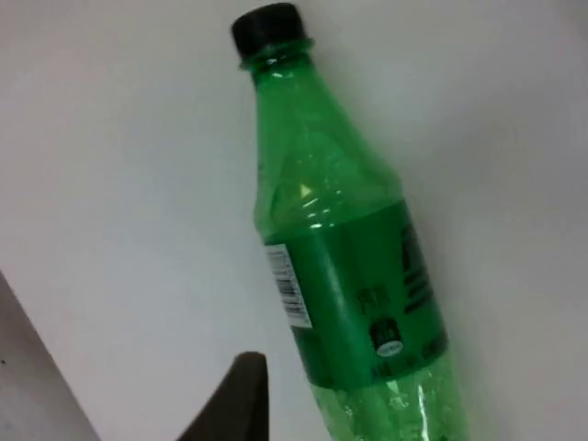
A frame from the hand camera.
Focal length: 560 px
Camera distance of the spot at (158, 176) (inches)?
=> 9.8 in
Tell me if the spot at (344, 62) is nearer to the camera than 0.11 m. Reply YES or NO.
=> NO
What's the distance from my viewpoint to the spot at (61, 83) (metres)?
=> 0.245 m
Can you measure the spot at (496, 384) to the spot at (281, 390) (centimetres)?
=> 9.8 cm
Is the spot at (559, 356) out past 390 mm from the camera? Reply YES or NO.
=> NO
